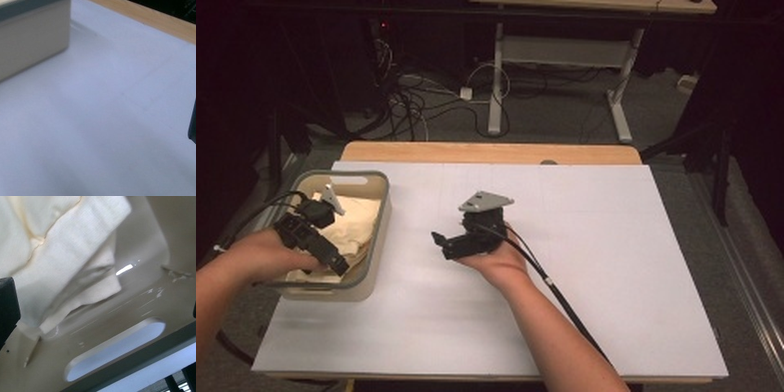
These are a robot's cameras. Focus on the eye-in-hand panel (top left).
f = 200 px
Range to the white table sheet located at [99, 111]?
215 mm
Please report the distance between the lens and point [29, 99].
219 mm
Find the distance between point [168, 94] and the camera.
240 mm
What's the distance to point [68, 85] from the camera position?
238 mm
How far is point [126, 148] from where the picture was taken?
190 mm
